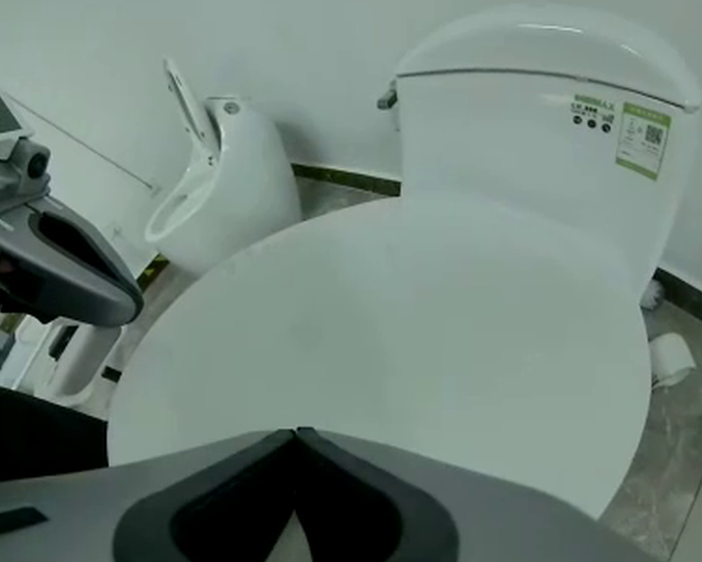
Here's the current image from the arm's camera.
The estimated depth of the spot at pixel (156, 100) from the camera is 1133 millimetres.
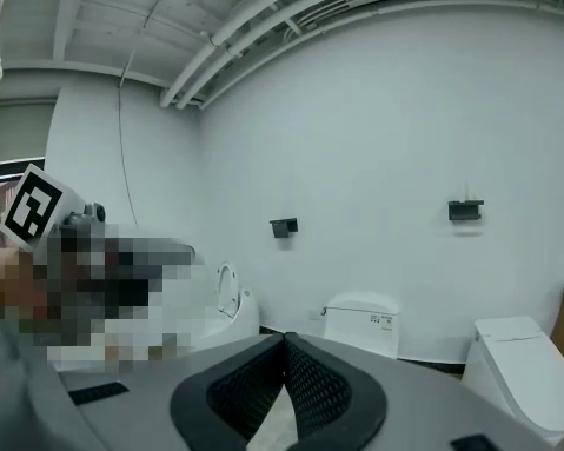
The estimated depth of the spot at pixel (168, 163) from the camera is 1655 millimetres.
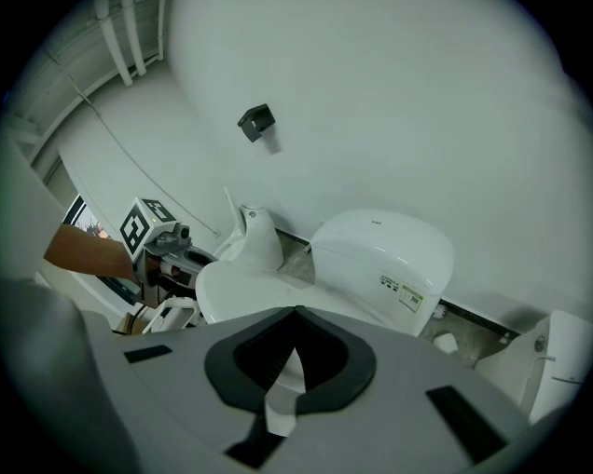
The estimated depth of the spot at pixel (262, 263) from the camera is 1115 millimetres.
